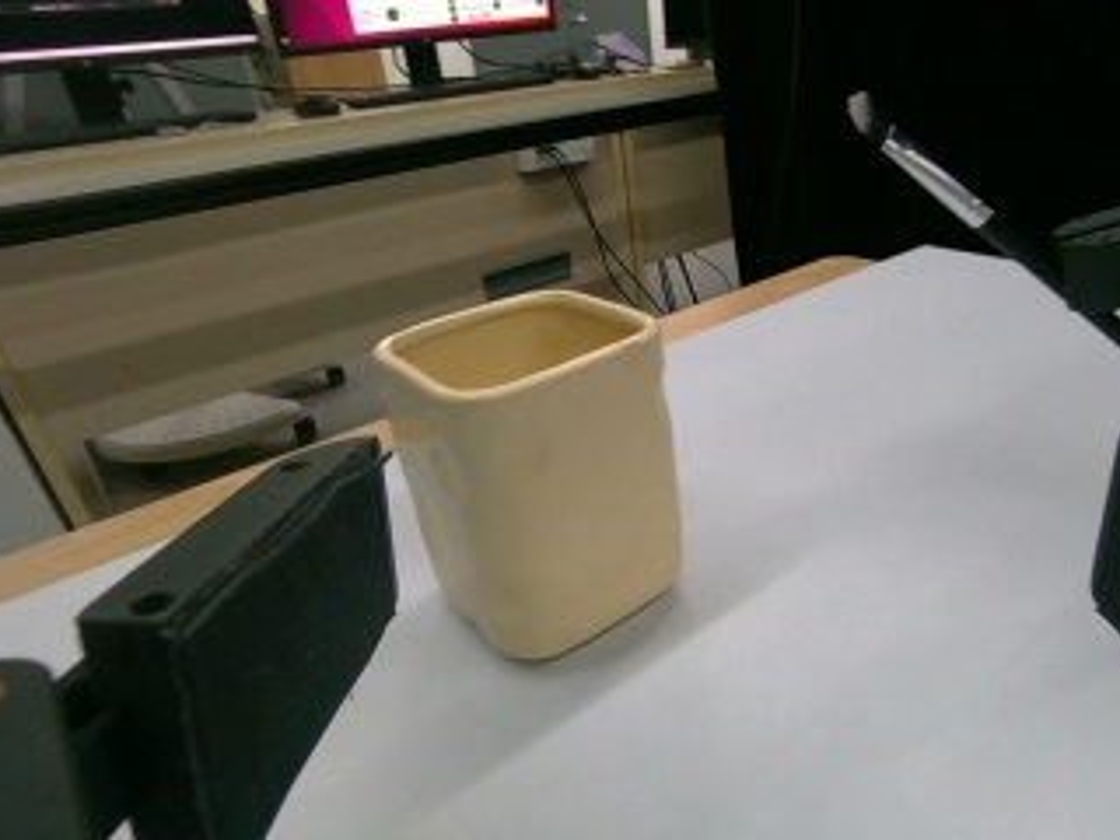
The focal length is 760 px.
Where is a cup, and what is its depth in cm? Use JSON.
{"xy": [537, 474], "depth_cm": 23.6}
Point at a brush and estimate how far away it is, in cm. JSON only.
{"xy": [971, 197], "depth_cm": 22.4}
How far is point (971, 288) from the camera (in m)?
0.584
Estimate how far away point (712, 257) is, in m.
2.058
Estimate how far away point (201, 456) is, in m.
1.715
